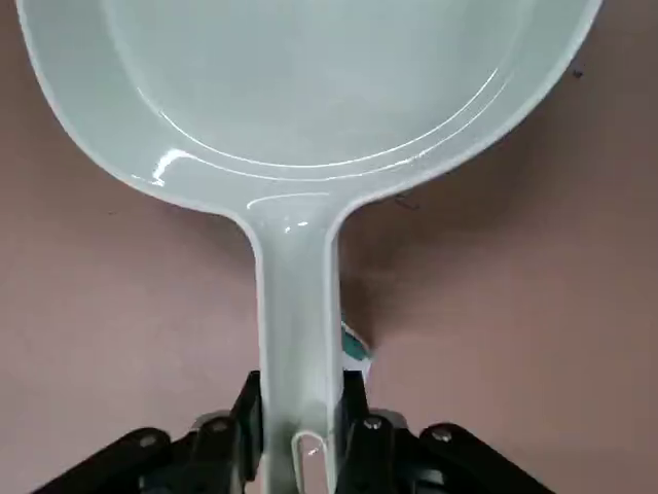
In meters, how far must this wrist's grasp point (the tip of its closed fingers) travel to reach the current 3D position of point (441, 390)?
0.10

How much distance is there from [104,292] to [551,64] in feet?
0.80

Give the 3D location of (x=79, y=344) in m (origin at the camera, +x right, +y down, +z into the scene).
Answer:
(-0.151, 0.058, 0.239)

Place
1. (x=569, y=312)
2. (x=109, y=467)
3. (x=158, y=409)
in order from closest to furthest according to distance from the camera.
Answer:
(x=109, y=467) < (x=569, y=312) < (x=158, y=409)

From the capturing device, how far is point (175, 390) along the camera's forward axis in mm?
238

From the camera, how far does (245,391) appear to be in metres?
0.13

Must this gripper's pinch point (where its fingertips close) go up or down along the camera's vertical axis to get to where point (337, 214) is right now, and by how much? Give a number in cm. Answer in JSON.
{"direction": "up", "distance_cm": 6.7}

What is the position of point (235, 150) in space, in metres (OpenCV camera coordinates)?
(-0.046, -0.048, 0.193)

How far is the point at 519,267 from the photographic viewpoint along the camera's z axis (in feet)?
0.66

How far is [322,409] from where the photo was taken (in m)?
0.14

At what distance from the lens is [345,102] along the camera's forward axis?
0.19 m

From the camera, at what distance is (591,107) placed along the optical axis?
182 mm

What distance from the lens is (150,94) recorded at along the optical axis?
19.2cm

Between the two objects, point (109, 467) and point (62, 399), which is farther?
point (62, 399)

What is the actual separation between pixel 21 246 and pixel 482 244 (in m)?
0.26

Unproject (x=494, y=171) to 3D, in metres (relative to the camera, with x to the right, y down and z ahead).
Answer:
(0.079, -0.038, 0.192)

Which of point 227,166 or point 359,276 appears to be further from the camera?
point 359,276

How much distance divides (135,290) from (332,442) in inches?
6.06

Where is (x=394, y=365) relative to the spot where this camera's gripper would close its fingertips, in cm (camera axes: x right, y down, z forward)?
(4.4, 1.0, 6.4)

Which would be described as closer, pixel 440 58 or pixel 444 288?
pixel 440 58

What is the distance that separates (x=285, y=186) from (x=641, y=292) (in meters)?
0.18

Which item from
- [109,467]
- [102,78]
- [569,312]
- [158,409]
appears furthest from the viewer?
[158,409]

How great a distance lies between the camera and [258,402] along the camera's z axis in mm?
131

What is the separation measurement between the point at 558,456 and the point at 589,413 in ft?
0.10

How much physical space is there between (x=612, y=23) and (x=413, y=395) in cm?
20.3

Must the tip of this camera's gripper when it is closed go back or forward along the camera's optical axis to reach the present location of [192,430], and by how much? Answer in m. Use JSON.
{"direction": "back", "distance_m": 0.047}

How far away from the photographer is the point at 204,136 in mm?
194
